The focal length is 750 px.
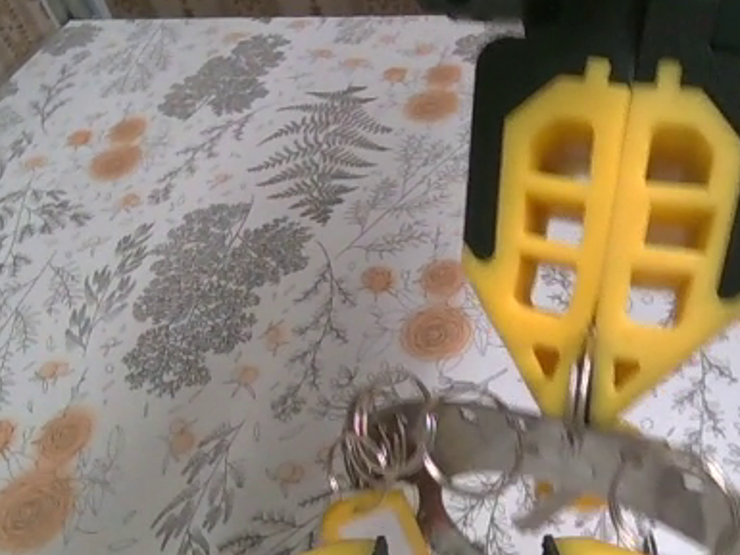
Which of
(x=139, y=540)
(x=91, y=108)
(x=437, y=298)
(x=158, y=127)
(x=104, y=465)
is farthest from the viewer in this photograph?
(x=91, y=108)

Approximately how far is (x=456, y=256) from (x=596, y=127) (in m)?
0.324

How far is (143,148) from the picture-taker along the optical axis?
1.929 ft

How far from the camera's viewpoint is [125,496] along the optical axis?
0.375m

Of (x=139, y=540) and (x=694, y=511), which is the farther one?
(x=139, y=540)

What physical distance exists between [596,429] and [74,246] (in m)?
0.456

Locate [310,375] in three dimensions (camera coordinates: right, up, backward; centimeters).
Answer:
(-3.1, -5.2, -40.4)

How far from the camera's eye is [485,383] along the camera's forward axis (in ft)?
1.239

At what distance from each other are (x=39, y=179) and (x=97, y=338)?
0.618 ft

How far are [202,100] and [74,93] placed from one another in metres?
0.127

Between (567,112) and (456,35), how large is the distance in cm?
52.9

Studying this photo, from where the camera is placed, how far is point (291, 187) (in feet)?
1.705

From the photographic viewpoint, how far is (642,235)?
121 millimetres

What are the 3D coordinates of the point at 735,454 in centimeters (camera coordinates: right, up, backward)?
(16.6, -8.0, -32.2)

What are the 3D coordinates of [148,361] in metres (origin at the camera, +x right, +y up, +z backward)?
(-0.123, -0.048, -0.434)

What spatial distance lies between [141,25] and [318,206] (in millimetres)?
351

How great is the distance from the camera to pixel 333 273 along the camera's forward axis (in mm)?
454

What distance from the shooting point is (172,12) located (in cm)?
80.7

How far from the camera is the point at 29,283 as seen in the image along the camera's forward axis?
1.651 ft

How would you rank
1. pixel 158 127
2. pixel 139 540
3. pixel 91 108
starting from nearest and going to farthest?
pixel 139 540, pixel 158 127, pixel 91 108

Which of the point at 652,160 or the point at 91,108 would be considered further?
the point at 91,108

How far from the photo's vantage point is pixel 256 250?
48.2cm

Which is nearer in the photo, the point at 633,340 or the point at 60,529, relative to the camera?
the point at 633,340
